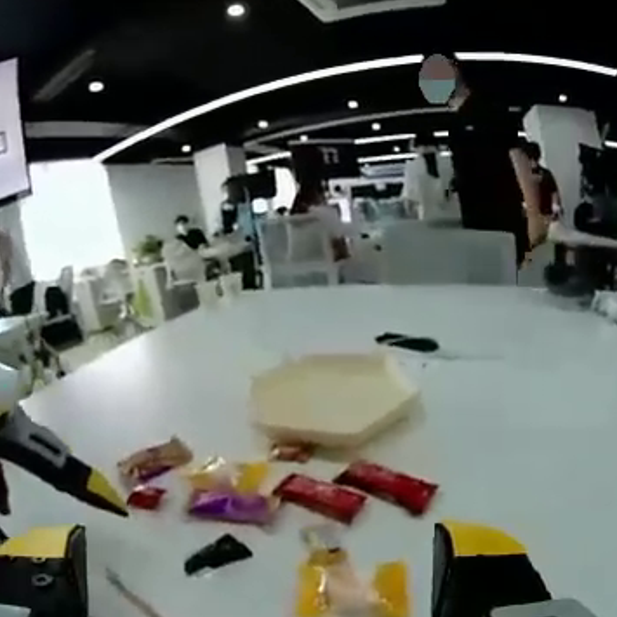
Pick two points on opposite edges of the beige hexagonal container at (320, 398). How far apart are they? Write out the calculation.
Physical size ≈ 20.2 cm
Edges: (250, 403), (414, 399)
Apparent size = √((414 − 250)² + (403 − 399)²) = 164 px
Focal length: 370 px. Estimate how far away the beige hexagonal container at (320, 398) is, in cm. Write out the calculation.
Depth = focal length × physical size ÷ apparent size = 370 × 20.2 ÷ 164 = 45.6 cm
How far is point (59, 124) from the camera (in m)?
3.326
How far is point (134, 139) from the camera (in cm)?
441.1
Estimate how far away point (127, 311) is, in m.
4.431
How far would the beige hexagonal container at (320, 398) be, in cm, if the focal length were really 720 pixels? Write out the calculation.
Depth = focal length × physical size ÷ apparent size = 720 × 20.2 ÷ 164 = 88.7 cm
